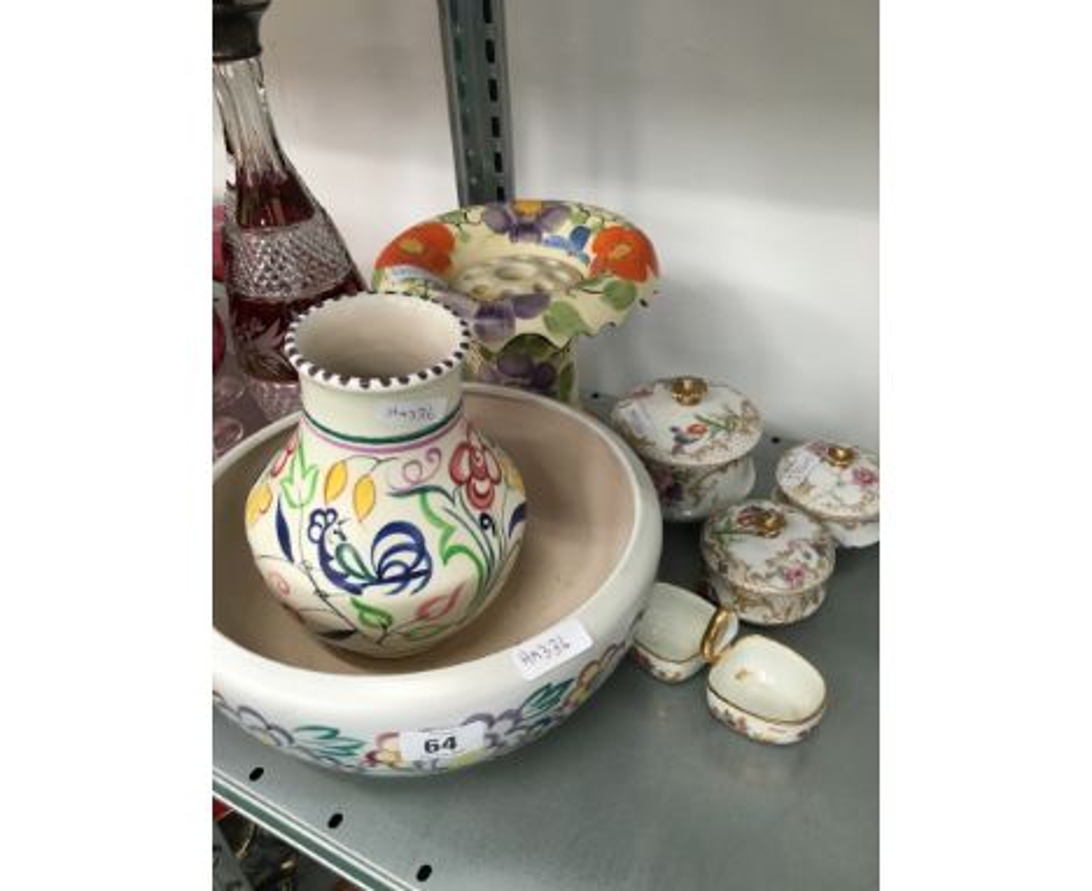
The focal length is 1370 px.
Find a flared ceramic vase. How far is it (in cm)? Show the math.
Position in the image: (526, 283)
Endpoints: (376, 269), (654, 292)
Apparent size = √((654 - 376)² + (292 - 269)²) = 279 px
True size ≈ 18.5 cm
Distance = focal length · true size / apparent size = 1370 · 18.5 / 279 = 90.8 cm
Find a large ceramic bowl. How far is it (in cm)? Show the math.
Position in the image: (465, 670)
Endpoints: (222, 712), (656, 521)
Apparent size = √((656 - 222)² + (712 - 521)²) = 474 px
True size ≈ 26.3 cm
Distance = focal length · true size / apparent size = 1370 · 26.3 / 474 = 76.0 cm
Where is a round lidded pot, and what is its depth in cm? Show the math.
Position in the image: (691, 442)
Endpoints: (645, 386), (738, 500)
Apparent size = √((738 - 645)² + (500 - 386)²) = 147 px
True size ≈ 10.8 cm
Distance = focal length · true size / apparent size = 1370 · 10.8 / 147 = 100.7 cm
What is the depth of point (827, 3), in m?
0.95
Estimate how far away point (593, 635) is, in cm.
74.4
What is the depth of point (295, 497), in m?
0.77
